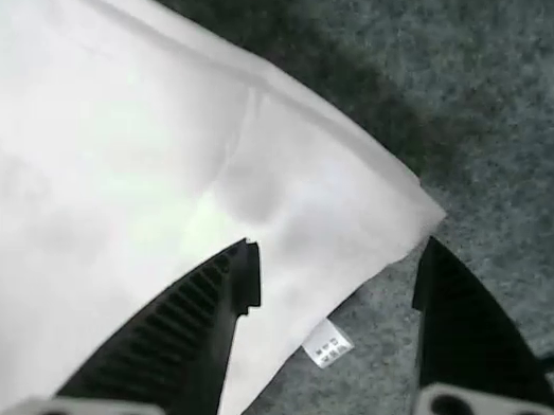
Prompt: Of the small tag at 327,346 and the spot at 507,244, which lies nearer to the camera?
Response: That's the spot at 507,244.

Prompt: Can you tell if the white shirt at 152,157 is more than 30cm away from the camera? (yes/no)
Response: no

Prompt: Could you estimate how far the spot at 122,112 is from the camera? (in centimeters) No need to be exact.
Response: Looks like 14cm.

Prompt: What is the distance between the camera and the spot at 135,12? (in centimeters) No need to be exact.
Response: The camera is 13cm from the spot at 135,12.

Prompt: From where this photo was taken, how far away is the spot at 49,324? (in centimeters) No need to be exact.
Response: Close to 19cm.

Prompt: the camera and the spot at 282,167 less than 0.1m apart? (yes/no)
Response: no

